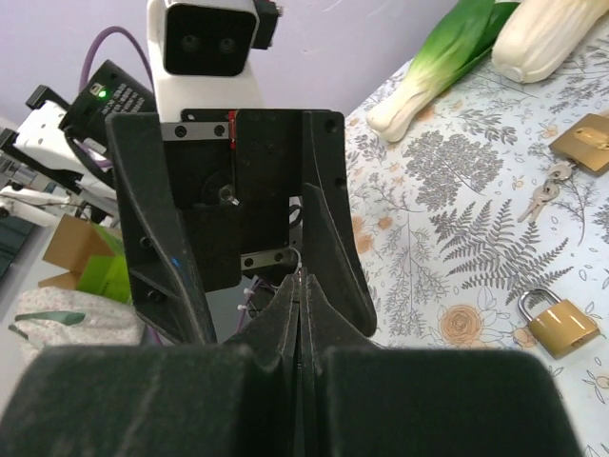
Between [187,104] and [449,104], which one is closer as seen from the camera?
[187,104]

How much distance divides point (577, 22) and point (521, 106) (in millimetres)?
90

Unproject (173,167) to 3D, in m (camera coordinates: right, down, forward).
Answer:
(-0.069, -0.034, 0.195)

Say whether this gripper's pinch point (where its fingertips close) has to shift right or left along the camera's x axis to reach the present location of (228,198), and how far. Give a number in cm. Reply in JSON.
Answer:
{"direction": "left", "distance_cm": 4.2}

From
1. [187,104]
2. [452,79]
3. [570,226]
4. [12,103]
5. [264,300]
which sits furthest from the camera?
[12,103]

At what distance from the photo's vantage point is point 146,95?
0.792 feet

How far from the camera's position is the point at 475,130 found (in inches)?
18.18

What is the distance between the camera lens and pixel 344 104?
737 mm

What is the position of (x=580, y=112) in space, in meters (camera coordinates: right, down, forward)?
(0.281, -0.122, 0.376)

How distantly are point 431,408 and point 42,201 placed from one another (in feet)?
4.756

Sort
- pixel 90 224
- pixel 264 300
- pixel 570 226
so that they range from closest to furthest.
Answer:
1. pixel 570 226
2. pixel 264 300
3. pixel 90 224

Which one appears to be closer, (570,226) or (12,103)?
(570,226)

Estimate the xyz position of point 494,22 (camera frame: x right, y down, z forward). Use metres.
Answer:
(0.242, -0.269, 0.473)

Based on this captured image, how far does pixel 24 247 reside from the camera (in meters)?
2.263

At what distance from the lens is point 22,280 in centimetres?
218.4

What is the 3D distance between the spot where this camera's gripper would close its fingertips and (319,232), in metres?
0.055

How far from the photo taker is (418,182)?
483mm

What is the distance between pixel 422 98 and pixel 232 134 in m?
0.407

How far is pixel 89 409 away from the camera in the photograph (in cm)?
3.1

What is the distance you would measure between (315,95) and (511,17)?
0.369 meters

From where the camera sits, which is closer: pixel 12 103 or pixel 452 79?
pixel 452 79

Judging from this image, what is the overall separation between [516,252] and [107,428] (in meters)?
0.384

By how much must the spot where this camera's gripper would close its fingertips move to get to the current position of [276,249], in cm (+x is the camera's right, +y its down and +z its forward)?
(-1.6, -0.8, 8.4)

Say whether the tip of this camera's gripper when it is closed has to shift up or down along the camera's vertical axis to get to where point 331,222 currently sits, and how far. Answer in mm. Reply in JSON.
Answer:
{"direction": "up", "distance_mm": 24}

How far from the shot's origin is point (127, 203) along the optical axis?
0.563 feet

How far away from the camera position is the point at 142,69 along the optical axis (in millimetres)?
628

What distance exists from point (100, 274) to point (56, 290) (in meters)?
0.098
